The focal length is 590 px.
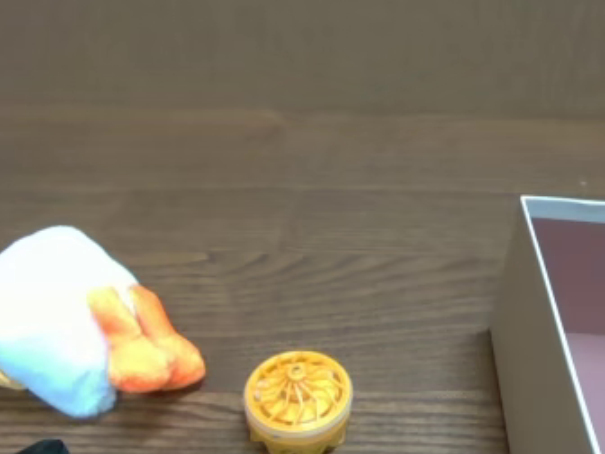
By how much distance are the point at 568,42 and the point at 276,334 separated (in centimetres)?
42.3

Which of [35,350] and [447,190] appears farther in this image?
[447,190]

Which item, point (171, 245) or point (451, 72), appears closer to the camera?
point (171, 245)

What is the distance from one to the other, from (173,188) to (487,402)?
0.301 m

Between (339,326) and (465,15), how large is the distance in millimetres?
356

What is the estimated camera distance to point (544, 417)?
0.218 meters

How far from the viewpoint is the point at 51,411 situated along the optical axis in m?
0.299

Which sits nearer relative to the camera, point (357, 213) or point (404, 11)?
point (357, 213)

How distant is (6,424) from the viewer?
0.963ft

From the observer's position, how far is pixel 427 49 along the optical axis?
0.571 m

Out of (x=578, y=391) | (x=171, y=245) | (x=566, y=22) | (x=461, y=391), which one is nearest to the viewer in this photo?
(x=578, y=391)

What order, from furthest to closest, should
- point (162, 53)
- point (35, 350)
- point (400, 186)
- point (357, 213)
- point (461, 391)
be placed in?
point (162, 53) > point (400, 186) > point (357, 213) > point (461, 391) > point (35, 350)

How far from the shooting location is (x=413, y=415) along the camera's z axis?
288 mm

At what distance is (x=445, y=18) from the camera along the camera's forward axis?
21.77 inches

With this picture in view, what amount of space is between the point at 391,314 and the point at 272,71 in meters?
0.329

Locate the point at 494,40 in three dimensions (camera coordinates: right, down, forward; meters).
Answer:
(0.186, -0.180, 0.560)

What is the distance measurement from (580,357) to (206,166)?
0.334 metres

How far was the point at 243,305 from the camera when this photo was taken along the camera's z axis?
0.363 metres

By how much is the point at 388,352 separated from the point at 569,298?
4.27 inches

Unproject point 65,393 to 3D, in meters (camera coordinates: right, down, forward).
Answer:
(-0.109, 0.078, 0.278)

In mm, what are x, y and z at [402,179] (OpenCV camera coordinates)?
(85, -40, 491)

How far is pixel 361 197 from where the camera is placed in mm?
466

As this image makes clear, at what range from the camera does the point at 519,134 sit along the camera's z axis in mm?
563
